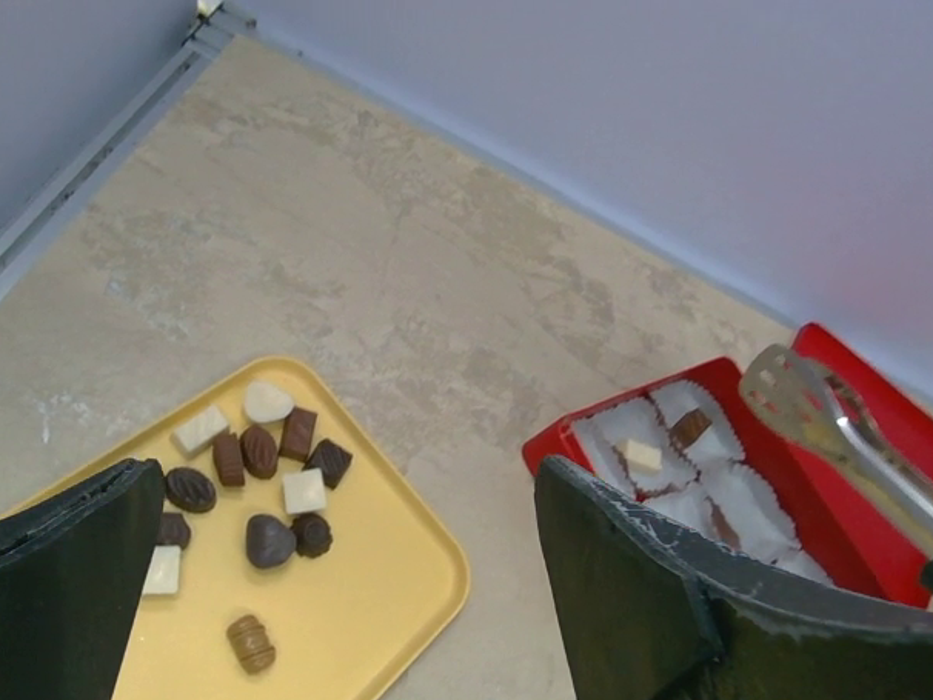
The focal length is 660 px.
### Estimate how far from the lens the yellow tray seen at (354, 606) is. (in cm) Return JSON.
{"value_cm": 42.4}

### how far sideways is the chocolate seen at (191, 493) from the tool tip
(in cm) Return JSON. Use signs: + is right.
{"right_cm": -11.0}

### How far does the hand need to go straight ahead to be even with the chocolate seen at (191, 493) in cm? Return JSON.
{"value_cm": 13.5}

